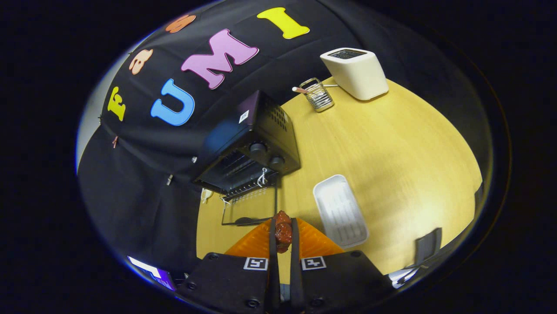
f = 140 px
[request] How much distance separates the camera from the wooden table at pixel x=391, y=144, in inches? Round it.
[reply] 10 in
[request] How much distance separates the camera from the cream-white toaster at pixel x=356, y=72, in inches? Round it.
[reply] 10 in
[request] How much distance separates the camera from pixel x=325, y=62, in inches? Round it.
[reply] 14 in
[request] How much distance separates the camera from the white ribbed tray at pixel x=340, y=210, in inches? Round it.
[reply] 10 in
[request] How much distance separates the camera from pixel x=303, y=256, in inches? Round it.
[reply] 3 in
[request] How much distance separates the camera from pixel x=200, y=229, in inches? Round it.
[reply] 25 in
